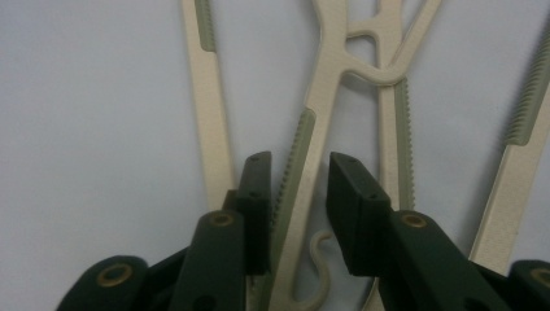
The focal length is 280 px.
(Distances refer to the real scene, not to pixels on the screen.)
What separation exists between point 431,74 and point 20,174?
0.18 meters

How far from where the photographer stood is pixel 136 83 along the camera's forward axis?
123 mm

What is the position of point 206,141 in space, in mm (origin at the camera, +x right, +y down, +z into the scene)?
(-27, -5, 114)

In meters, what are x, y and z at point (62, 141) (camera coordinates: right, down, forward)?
(-0.090, -0.006, 0.119)

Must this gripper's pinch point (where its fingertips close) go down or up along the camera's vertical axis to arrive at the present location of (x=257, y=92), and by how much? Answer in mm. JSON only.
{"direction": "up", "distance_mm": 33}

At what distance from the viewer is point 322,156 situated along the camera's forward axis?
11.2 centimetres

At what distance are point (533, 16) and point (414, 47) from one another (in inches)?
2.19

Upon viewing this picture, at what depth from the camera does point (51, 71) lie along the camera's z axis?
0.413 feet

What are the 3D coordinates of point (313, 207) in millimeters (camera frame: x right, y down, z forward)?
(14, 18, 99)

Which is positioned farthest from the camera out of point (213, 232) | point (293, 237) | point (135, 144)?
point (135, 144)

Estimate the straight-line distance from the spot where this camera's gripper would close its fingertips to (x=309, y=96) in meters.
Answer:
0.03

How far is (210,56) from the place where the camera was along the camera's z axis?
121 mm

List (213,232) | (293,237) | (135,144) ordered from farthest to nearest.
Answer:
(135,144)
(293,237)
(213,232)

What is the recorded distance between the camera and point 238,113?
0.389ft

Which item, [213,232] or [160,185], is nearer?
[213,232]

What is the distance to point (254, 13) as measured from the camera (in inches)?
5.05

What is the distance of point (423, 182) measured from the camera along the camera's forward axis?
4.35 inches

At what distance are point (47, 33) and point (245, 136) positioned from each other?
4.19 inches

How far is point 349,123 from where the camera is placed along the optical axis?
117 millimetres

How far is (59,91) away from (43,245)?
66 mm

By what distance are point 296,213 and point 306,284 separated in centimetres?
3.1

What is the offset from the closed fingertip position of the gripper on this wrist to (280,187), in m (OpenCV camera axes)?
(-0.007, 0.004, -0.017)

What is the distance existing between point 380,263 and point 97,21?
0.15 meters

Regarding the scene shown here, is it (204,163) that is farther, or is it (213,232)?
(204,163)

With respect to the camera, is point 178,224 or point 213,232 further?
point 178,224

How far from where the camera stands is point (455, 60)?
0.398 ft

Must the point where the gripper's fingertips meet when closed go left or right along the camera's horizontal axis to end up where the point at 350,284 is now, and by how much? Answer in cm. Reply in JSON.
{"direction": "right", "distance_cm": 1.9}
